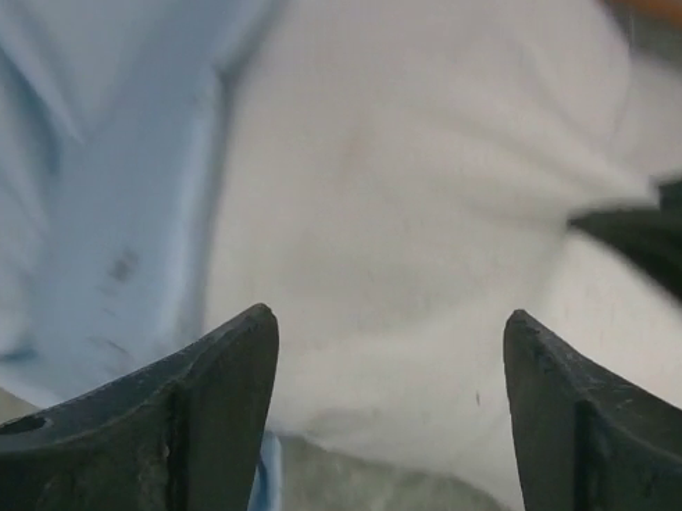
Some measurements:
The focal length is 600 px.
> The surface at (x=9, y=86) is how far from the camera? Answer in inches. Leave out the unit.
14.8
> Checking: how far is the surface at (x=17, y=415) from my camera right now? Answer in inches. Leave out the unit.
14.7
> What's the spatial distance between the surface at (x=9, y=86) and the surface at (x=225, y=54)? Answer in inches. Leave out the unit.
8.3
